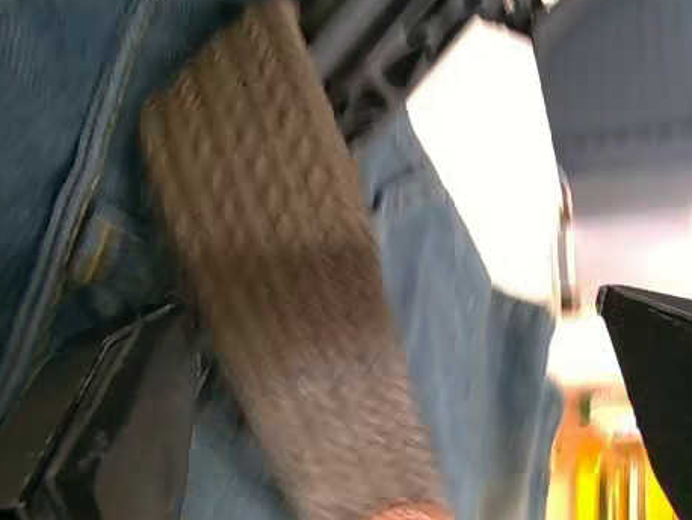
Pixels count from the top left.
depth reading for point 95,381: 3 in
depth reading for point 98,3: 4 in
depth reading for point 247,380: 4 in
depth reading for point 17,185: 4 in
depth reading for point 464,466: 11 in
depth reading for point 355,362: 4 in
